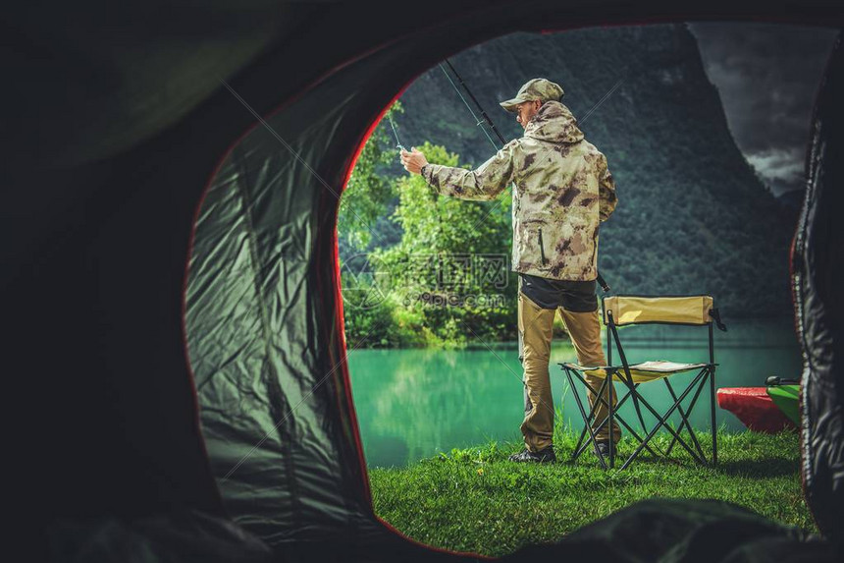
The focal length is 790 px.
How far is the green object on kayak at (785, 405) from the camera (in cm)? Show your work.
Edge pixels: (795, 384), (795, 427)
Actual span ≈ 21.2 cm
Span in pixels = 427 - 384 = 43 px
Distance from the camera = focal length * actual span / span in pixels = 790 * 21.2 / 43 = 389.5 cm
